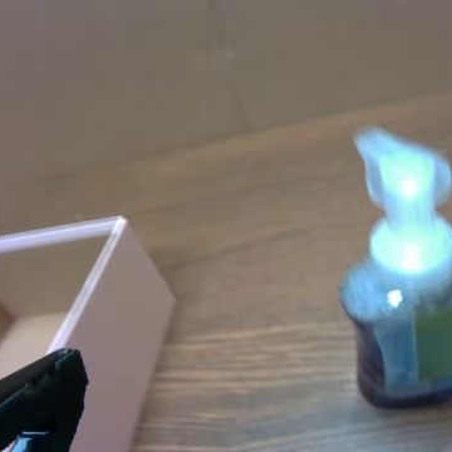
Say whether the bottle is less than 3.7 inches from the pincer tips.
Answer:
No.
